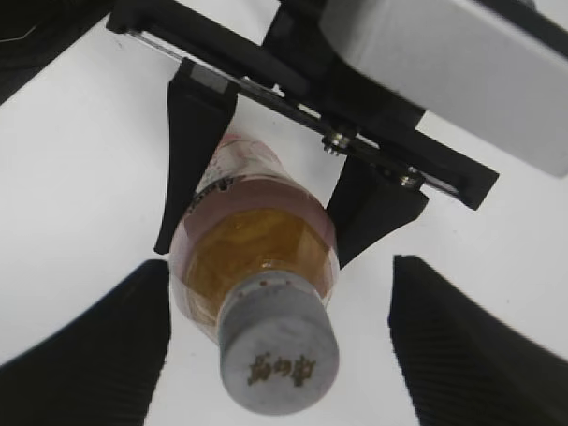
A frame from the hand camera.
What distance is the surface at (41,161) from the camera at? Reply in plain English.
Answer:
Looking through the camera, the surface at (41,161) is about 28.6 cm away.
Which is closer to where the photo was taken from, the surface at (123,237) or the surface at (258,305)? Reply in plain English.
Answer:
In the comparison between the surface at (123,237) and the surface at (258,305), the closer to the camera is the surface at (258,305).
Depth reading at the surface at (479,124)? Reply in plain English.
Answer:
The scene depth at the surface at (479,124) is 9.3 cm.
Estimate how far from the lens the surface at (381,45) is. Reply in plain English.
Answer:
The scene depth at the surface at (381,45) is 8.5 cm.
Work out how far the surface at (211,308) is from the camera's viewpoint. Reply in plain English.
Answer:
The depth of the surface at (211,308) is 13.1 cm.
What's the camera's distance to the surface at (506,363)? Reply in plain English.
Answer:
In camera coordinates, the surface at (506,363) has a depth of 7.3 cm.
